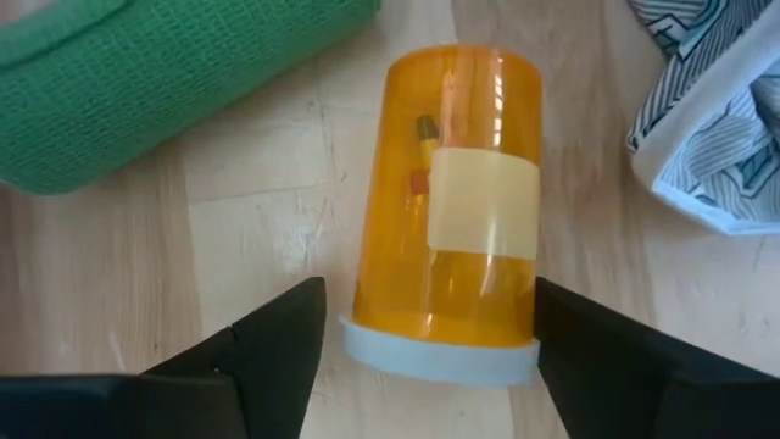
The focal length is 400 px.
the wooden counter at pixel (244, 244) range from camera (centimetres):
12.1
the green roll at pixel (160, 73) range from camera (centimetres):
9.3
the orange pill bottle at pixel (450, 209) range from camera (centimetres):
8.1
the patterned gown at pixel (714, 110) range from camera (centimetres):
9.0
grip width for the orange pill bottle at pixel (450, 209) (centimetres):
3.8
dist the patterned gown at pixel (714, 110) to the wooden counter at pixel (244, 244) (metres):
0.128
